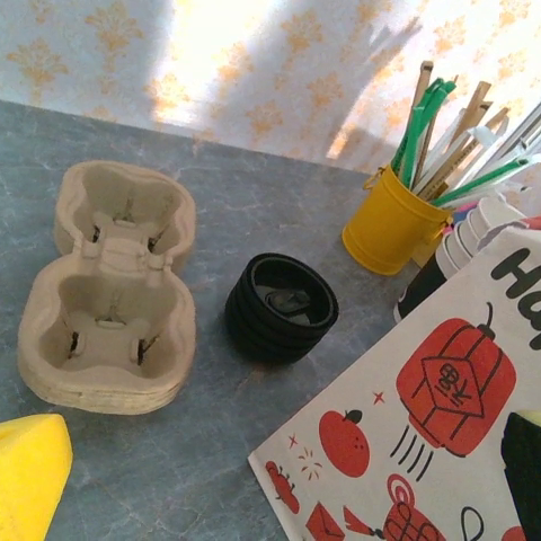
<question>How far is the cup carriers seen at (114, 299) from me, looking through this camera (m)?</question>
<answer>Close to 0.321 meters.</answer>
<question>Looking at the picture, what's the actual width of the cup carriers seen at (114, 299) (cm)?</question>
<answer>The cup carriers seen at (114, 299): about 10.3 centimeters.</answer>
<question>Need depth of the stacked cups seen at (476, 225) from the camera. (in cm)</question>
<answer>41.3 centimeters or so.</answer>
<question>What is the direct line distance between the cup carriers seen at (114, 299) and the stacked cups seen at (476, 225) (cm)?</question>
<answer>Just about 32.4 centimeters.</answer>
